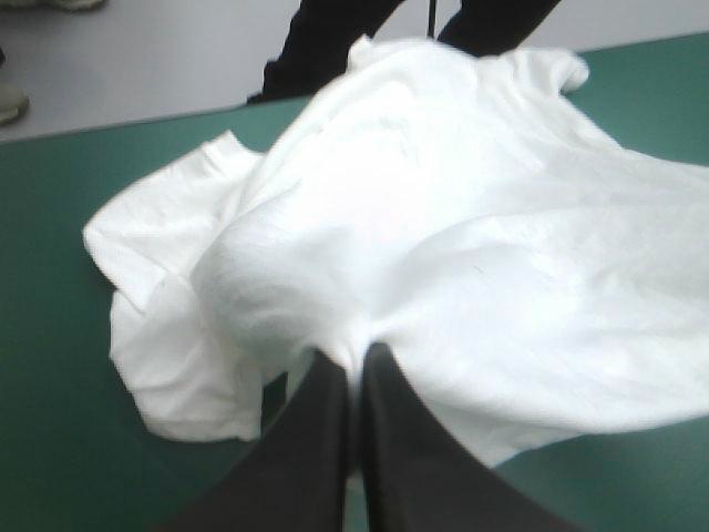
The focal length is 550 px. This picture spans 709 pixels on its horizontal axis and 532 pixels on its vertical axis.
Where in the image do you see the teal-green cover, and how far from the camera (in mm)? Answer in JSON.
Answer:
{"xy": [68, 421], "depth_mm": 339}

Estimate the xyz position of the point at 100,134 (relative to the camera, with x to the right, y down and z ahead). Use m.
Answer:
(-0.194, -0.081, 0.429)

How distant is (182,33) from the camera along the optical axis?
4.893 ft

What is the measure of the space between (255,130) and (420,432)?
1.320 ft

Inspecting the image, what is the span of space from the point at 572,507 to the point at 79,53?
1.491 m

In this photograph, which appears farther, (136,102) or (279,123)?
(136,102)

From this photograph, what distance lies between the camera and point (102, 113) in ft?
4.448

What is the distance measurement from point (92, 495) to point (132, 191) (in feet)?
0.650

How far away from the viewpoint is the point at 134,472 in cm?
33.2

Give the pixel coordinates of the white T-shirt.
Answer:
(444, 222)

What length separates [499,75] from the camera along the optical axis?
0.498 m

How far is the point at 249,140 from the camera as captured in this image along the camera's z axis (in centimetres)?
45.0

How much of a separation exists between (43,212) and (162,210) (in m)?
0.083

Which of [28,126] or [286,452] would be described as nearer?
[286,452]

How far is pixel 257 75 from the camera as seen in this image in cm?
147.4

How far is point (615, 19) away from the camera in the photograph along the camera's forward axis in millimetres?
1717

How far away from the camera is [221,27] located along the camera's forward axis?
4.996 feet

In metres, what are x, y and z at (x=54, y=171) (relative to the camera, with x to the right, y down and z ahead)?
(-0.219, -0.050, 0.410)

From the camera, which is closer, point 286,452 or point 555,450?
point 286,452
